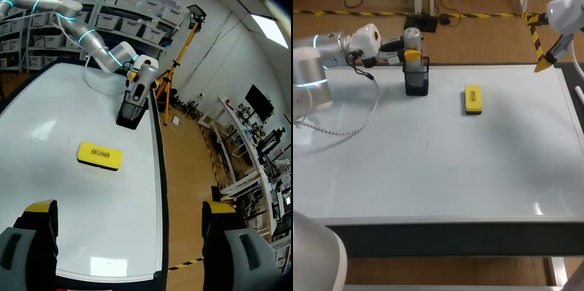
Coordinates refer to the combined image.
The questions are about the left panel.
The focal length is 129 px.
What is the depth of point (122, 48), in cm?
41.6
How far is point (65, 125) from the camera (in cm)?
35.5
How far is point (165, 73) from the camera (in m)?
1.872
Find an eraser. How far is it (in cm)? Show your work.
Pixel: (99, 155)
Edge pixels: (78, 150), (121, 162)
Size in the image = sqrt((121 - 78)**2 + (162 - 150)**2) = 45 px
Real size ~ 11.1 cm
Depth = focal length * real size / size in the image = 129 * 11.1 / 45 = 31.8 cm
